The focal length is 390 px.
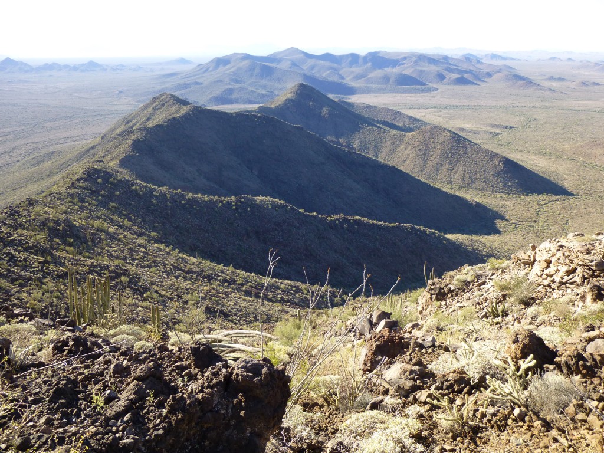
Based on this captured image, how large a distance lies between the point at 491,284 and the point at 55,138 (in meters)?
87.4

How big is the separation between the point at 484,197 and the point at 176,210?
35.4m

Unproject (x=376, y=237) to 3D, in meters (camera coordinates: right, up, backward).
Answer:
(4.82, -0.70, -25.41)

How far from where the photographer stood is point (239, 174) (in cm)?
3450

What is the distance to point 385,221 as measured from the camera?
113ft

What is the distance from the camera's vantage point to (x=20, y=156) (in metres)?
62.1

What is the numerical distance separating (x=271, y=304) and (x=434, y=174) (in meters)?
40.0

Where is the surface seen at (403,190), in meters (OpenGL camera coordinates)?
(10.21, 3.60, -39.72)

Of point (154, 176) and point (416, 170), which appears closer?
point (154, 176)

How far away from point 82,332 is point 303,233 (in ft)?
58.5

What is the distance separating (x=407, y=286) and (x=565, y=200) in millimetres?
31314

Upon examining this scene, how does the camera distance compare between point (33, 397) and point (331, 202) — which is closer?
point (33, 397)

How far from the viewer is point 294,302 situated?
1647cm

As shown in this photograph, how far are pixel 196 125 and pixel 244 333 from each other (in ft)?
111

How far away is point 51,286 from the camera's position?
39.3 ft

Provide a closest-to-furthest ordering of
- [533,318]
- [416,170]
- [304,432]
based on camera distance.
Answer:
[304,432] < [533,318] < [416,170]

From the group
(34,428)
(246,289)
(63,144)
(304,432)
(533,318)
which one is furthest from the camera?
(63,144)

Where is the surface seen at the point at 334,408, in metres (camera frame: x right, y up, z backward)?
(0.38, -2.10, -4.54)

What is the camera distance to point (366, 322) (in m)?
8.22

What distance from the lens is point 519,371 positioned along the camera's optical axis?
167 inches

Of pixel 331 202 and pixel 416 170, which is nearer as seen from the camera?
pixel 331 202

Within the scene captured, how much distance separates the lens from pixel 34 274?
489 inches

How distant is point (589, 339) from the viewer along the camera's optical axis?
14.7ft
